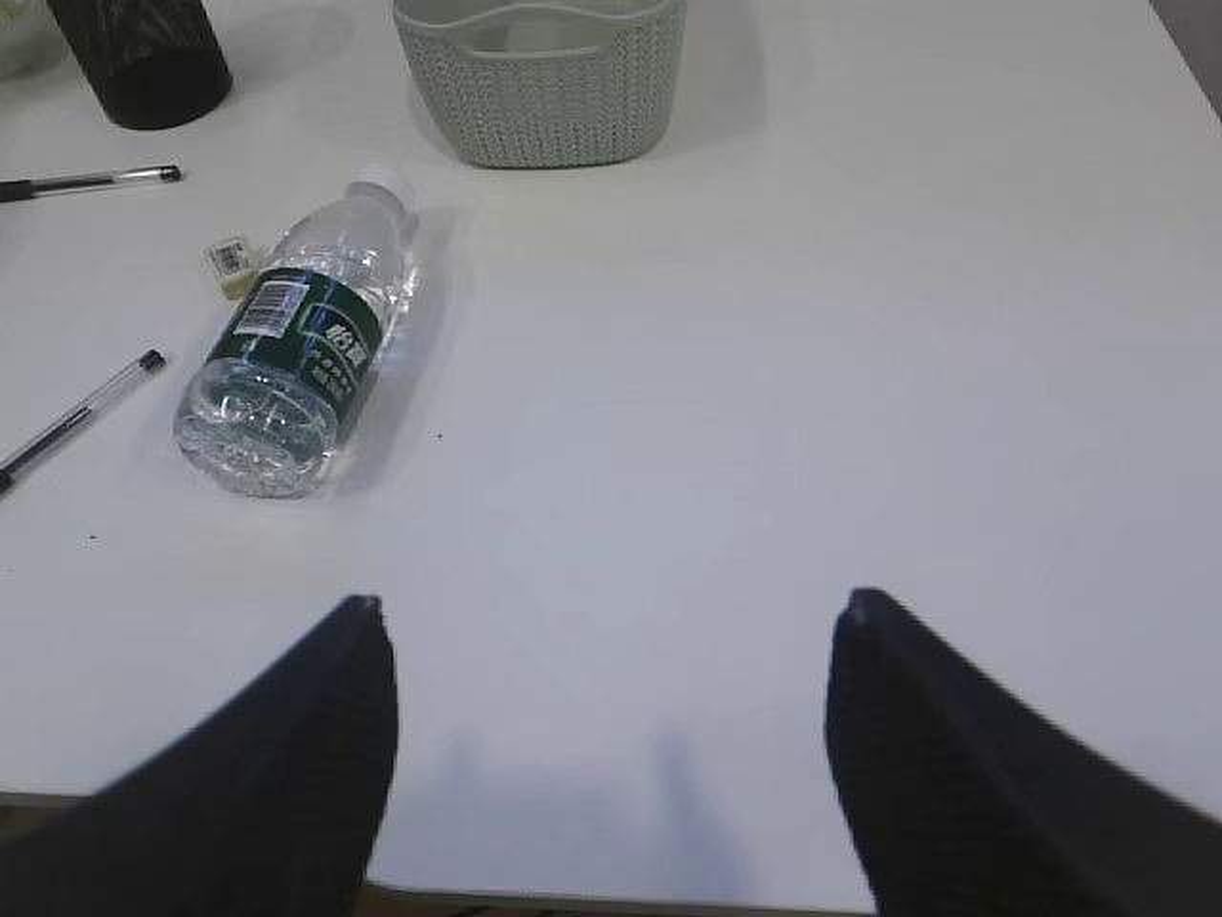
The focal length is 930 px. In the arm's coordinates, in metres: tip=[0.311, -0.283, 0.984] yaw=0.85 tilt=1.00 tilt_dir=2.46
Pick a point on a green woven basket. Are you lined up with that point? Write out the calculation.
Green woven basket: pixel (539, 86)
Spot straight below the gripper: (638, 865)
Offset right in the picture ≈ -0.037 m
Offset up in the picture ≈ 0.357 m
Picture right, in the arm's axes = (cos(yaw), sin(yaw)) = (cos(0.85), sin(0.85)) = (0.660, 0.751)
Picture up, in the arm's axes = (-sin(yaw), cos(yaw)) = (-0.751, 0.660)
Move = offset right · picture right + offset up · picture up = -0.037 · (0.660, 0.751) + 0.357 · (-0.751, 0.660) = (-0.293, 0.208) m
Target = tip + move = (0.311, -0.283) + (-0.293, 0.208) = (0.018, -0.075) m
Distance to move = √((-0.293)² + 0.208²) = 0.359 m
Lined up (within 0.02 m)? 0.359 ≥ 0.02, so no
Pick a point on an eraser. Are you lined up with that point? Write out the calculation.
Eraser: pixel (231, 260)
Spot straight below the gripper: (638, 865)
Offset right in the picture ≈ -0.198 m
Offset up in the picture ≈ 0.289 m
Picture right, in the arm's axes = (cos(yaw), sin(yaw)) = (cos(0.85), sin(0.85)) = (0.660, 0.751)
Picture up, in the arm's axes = (-sin(yaw), cos(yaw)) = (-0.751, 0.660)
Move = offset right · picture right + offset up · picture up = -0.198 · (0.660, 0.751) + 0.289 · (-0.751, 0.660) = (-0.348, 0.042) m
Target = tip + move = (0.311, -0.283) + (-0.348, 0.042) = (-0.037, -0.241) m
Distance to move = √((-0.348)² + 0.042²) = 0.351 m
Lined up (within 0.02 m)? 0.351 ≥ 0.02, so no
